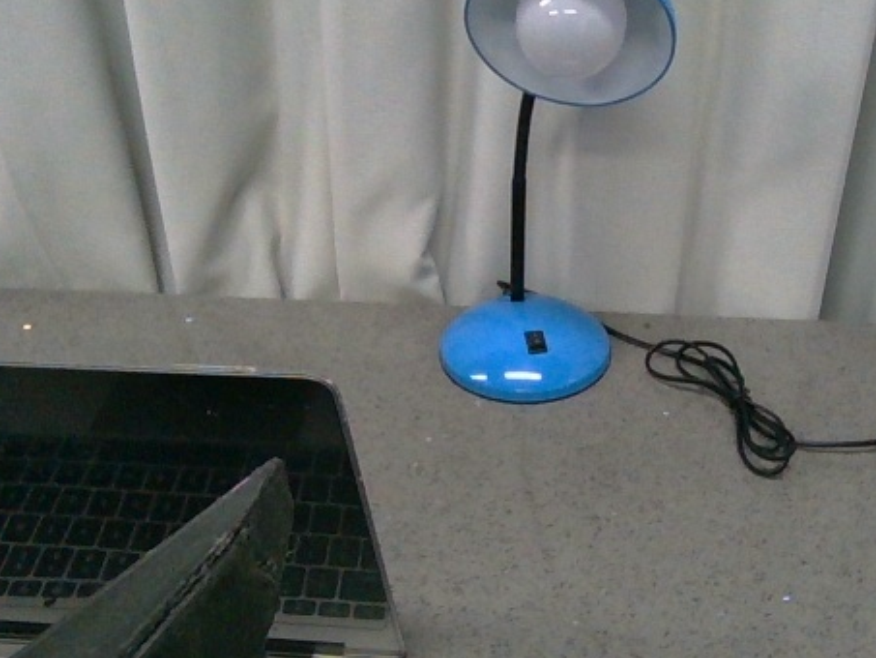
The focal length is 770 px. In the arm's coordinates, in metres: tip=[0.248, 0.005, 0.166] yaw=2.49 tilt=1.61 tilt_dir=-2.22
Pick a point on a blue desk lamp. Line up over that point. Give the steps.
Blue desk lamp: at (569, 12)
Spot straight below the gripper: below the picture
Offset right in the picture ≈ 0.011 m
Offset up in the picture ≈ 0.342 m
Picture right, in the arm's axes = (cos(yaw), sin(yaw)) = (cos(2.49), sin(2.49)) = (-0.795, 0.606)
Picture up, in the arm's axes = (-sin(yaw), cos(yaw)) = (-0.606, -0.795)
Move = offset right × picture right + offset up × picture up = 0.011 × (-0.795, 0.606) + 0.342 × (-0.606, -0.795) = (-0.216, -0.265) m
Goal = tip + move = (0.248, 0.005) + (-0.216, -0.265) = (0.032, -0.260) m
Length of the move = √((-0.216)² + (-0.265)²) = 0.342 m
Lined up before moving (within 0.02 m)? 0.342 ≥ 0.02, so no
